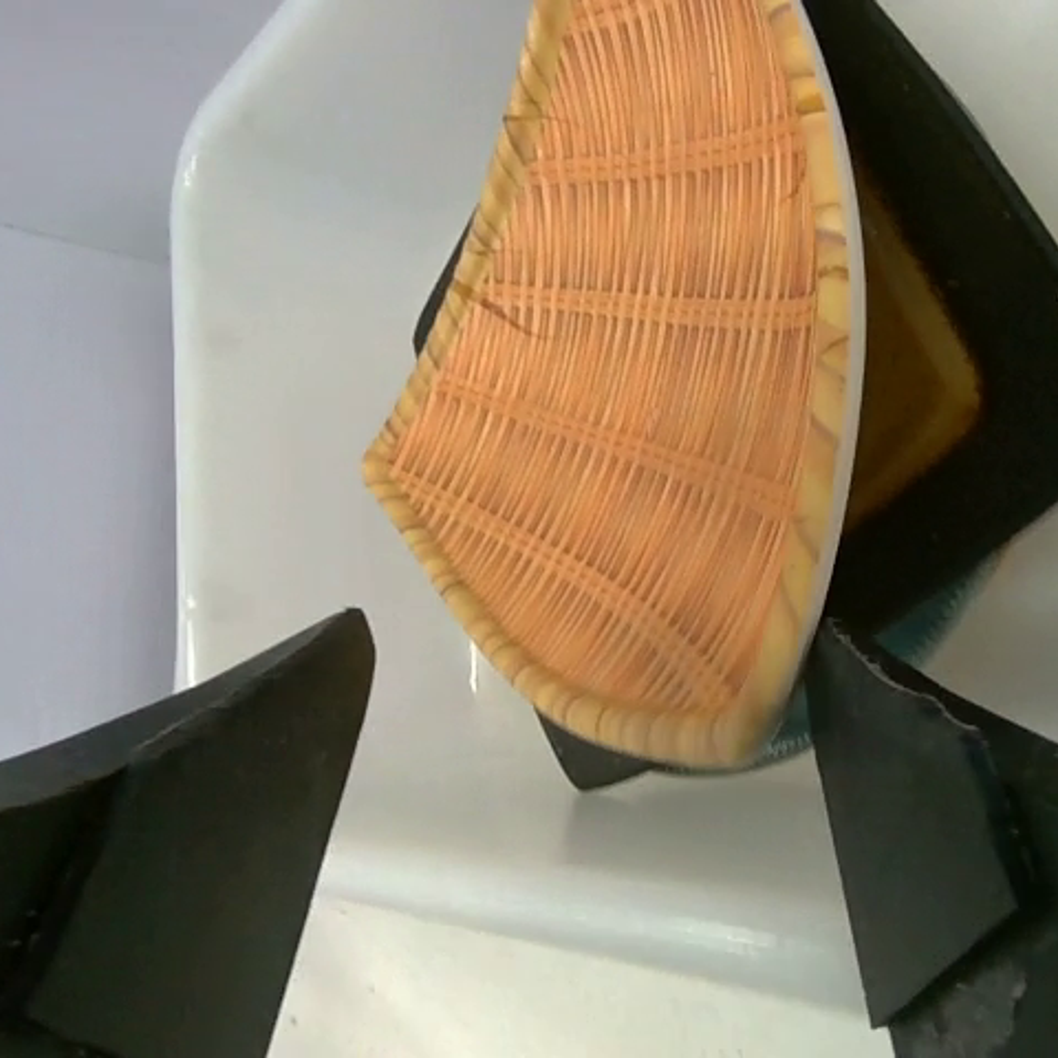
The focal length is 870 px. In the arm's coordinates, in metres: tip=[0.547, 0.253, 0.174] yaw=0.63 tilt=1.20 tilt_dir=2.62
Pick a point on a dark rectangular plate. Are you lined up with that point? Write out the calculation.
Dark rectangular plate: pixel (999, 375)
Spot straight below the gripper: (952, 648)
Error right in the picture ~ 0.047 m
Error up in the picture ~ 0.052 m
Picture right, in the arm's axes = (cos(yaw), sin(yaw)) = (cos(0.63), sin(0.63)) = (0.808, 0.589)
Picture up, in the arm's axes = (-sin(yaw), cos(yaw)) = (-0.589, 0.808)
Move = error right * picture right + error up * picture up = 0.047 * (0.808, 0.589) + 0.052 * (-0.589, 0.808) = (0.007, 0.070) m
Target = tip + move = (0.547, 0.253) + (0.007, 0.070) = (0.554, 0.323) m
Distance to move = sqrt(0.007**2 + 0.070**2) = 0.070 m
Lined up (within 0.02 m)? 0.070 >= 0.02, so no
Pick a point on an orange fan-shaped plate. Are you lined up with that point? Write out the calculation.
Orange fan-shaped plate: pixel (644, 375)
Spot straight below the gripper: (952, 648)
Error right in the picture ~ -0.039 m
Error up in the picture ~ 0.068 m
Picture right, in the arm's axes = (cos(yaw), sin(yaw)) = (cos(0.63), sin(0.63)) = (0.808, 0.589)
Picture up, in the arm's axes = (-sin(yaw), cos(yaw)) = (-0.589, 0.808)
Move = error right * picture right + error up * picture up = -0.039 * (0.808, 0.589) + 0.068 * (-0.589, 0.808) = (-0.072, 0.032) m
Target = tip + move = (0.547, 0.253) + (-0.072, 0.032) = (0.475, 0.285) m
Distance to move = sqrt((-0.072)**2 + 0.032**2) = 0.079 m
Lined up (within 0.02 m)? 0.079 >= 0.02, so no
